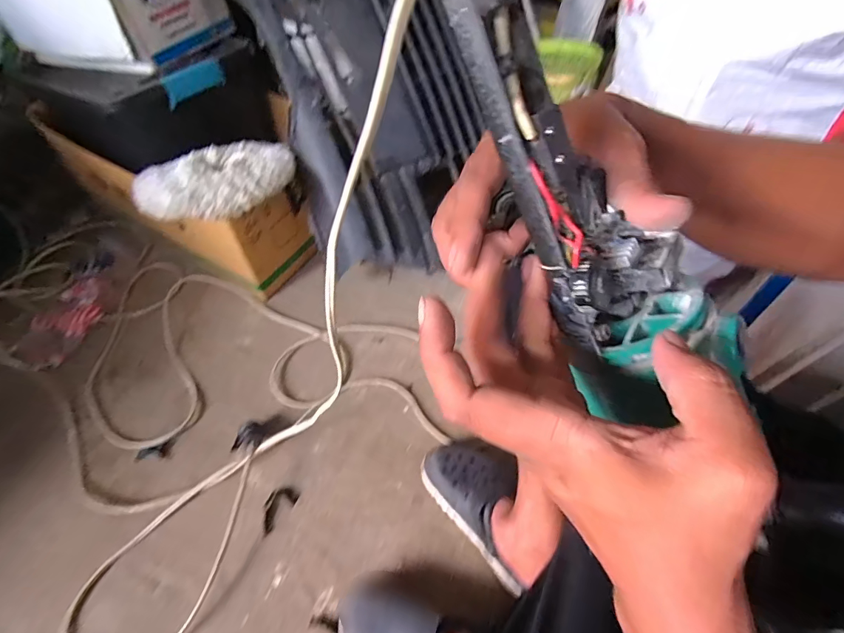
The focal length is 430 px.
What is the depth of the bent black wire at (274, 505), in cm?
65.7
